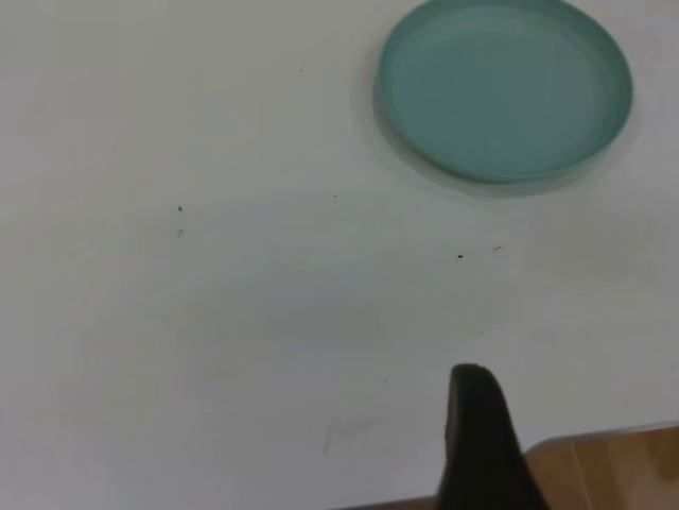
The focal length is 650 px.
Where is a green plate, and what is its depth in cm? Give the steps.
Pixel: (507, 90)
Edges: (379, 90), (631, 90)
Apparent size = 631 − 379 = 252 px
True size ≈ 20.0 cm
Distance from the camera = focal length × true size / apparent size = 650 × 20.0 / 252 = 51.6 cm
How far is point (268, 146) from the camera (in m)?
0.52
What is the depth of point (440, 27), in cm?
56.4
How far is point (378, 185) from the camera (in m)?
0.50
